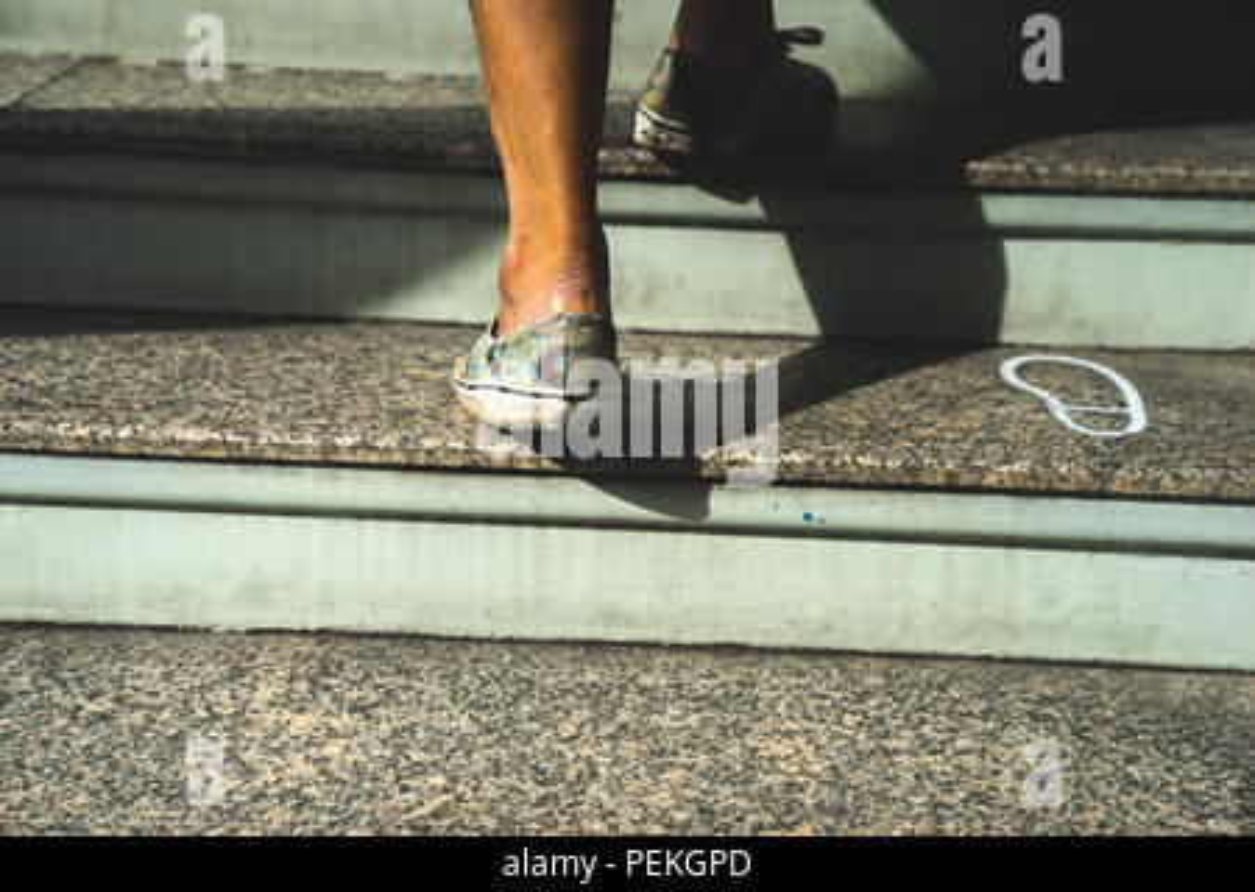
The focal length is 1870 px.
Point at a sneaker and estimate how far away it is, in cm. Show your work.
Location: (740, 110)
Opposite edges: (637, 118), (835, 93)
Apparent size = sqrt((835 - 637)^2 + (118 - 93)^2) = 200 px
Actual size: about 22.0 cm
Distance = focal length * actual size / apparent size = 1870 * 22.0 / 200 = 205.7 cm
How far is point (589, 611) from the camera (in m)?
1.886
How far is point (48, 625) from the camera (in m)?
1.881
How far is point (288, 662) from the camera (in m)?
1.839
